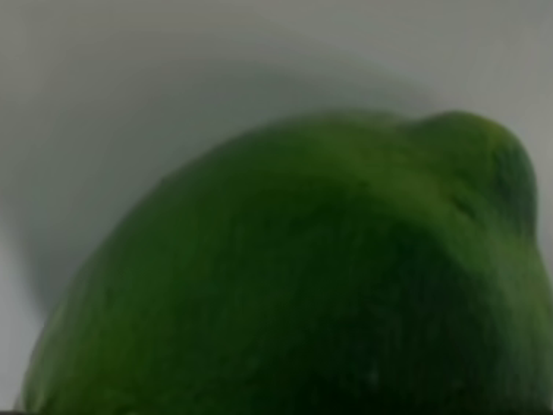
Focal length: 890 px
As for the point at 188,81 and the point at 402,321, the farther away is the point at 188,81.
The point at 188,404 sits 97 millimetres from the camera.
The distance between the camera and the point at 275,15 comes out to 146 millimetres.
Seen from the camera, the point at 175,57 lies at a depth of 151 millimetres.
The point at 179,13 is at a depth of 148 millimetres.
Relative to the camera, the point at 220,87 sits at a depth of 152 millimetres.
